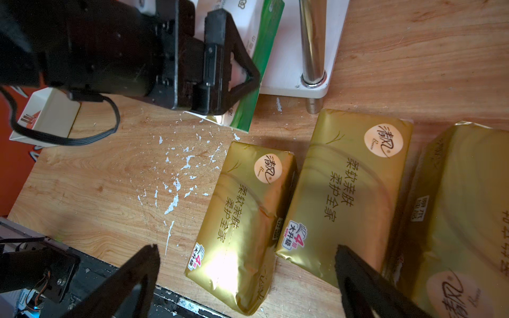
> Which way and how far, horizontally and vertically, to line the fingers up with the gold tissue pack at (451, 267)?
A) 143 millimetres left, 36 millimetres down B) 143 millimetres right, 36 millimetres down C) 143 millimetres left, 36 millimetres up D) 143 millimetres right, 36 millimetres up
B) 143 millimetres right, 36 millimetres down
> I need to line up with the outer gold pack at (232, 261). How far sideways?
17 millimetres left
> Tell me whether the jaws would still fall short of the outer gold pack at (232, 261) once pushed 38 millimetres along their axis.
A) No B) Yes
B) Yes
